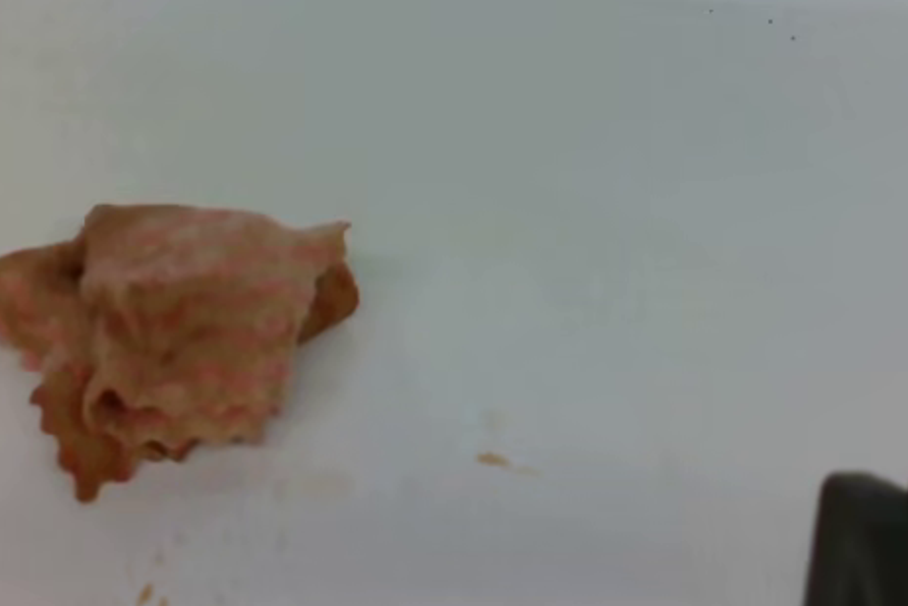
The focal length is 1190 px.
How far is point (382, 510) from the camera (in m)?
0.29
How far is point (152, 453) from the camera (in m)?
0.29
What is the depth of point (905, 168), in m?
0.40
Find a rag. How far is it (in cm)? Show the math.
Position in the image: (166, 333)
Opposite edges: (32, 395), (342, 240)
Size in pixels = sqrt((342 - 32)^2 + (395 - 240)^2) = 347 px
Actual size ≈ 8.9 cm
Distance = focal length * actual size / size in pixels = 1190 * 8.9 / 347 = 30.5 cm
